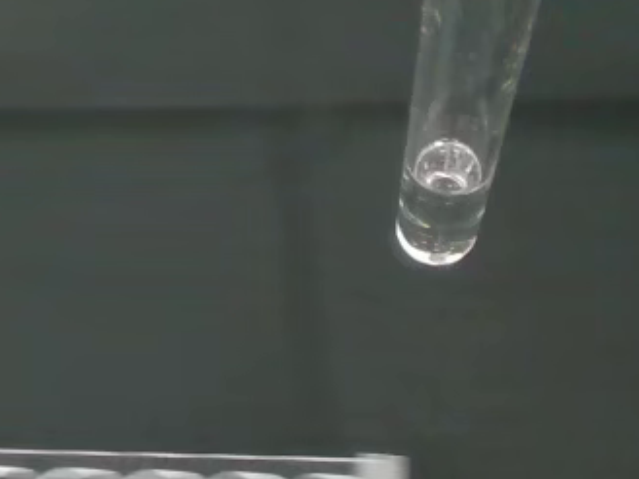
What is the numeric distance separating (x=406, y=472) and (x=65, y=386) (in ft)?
0.419

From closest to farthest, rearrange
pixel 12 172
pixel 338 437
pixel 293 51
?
pixel 338 437 < pixel 12 172 < pixel 293 51

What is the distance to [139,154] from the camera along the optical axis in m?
0.508

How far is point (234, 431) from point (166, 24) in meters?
0.223

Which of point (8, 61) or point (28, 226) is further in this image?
point (8, 61)

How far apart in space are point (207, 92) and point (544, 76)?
0.512 ft

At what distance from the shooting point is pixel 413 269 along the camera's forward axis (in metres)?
0.484

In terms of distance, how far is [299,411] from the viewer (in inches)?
17.14

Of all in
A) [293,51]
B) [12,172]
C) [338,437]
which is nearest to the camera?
[338,437]

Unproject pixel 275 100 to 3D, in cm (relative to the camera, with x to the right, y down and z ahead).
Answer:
(-2.0, -6.3, 53.8)

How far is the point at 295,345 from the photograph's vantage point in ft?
1.489

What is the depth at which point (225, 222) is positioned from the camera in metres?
0.489

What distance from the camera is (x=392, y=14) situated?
1.911ft

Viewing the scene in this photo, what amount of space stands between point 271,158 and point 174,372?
11.8 cm

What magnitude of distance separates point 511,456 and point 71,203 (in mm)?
203

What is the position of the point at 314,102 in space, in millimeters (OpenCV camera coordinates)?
(-2, -62, 540)

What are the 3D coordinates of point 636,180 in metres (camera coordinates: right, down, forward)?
(0.135, -0.025, 0.528)

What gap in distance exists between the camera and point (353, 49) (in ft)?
1.850

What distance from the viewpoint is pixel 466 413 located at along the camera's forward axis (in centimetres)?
44.3

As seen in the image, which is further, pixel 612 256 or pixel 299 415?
pixel 612 256

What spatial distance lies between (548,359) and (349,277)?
3.25 inches

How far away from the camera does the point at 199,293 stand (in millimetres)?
464

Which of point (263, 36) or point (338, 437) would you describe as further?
point (263, 36)
